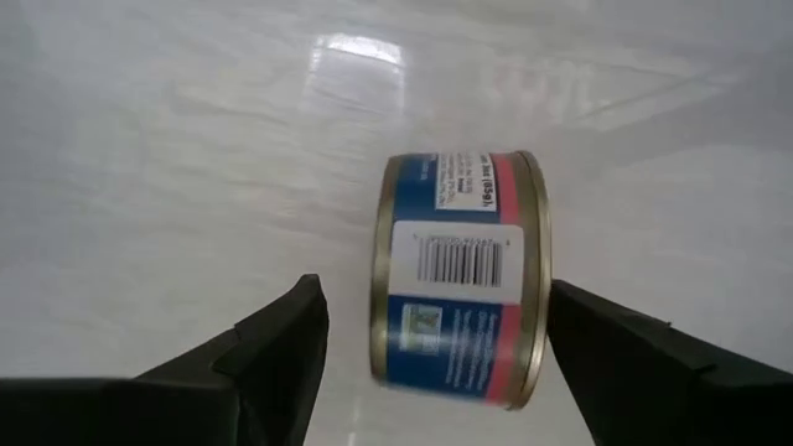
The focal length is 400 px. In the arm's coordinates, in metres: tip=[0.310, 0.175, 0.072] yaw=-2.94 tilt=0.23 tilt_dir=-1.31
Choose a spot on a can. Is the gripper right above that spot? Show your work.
Can: pixel (461, 262)
Where the gripper would land: (440, 290)
Error right in the image ≈ 0.004 m
Error up in the image ≈ 0.010 m
Image right, in the arm's axes = (cos(yaw), sin(yaw)) = (cos(-2.94), sin(-2.94)) = (-0.980, -0.200)
Image up, in the arm's axes = (-sin(yaw), cos(yaw)) = (0.200, -0.980)
Move = error right × image right + error up × image up = 0.004 × (-0.980, -0.200) + 0.010 × (0.200, -0.980) = (-0.002, -0.011) m
Target = tip + move = (0.310, 0.175) + (-0.002, -0.011) = (0.308, 0.164) m
Distance to move = √((-0.002)² + (-0.011)²) = 0.011 m
Lined up (within 0.02 m)? 0.011 < 0.02, so yes
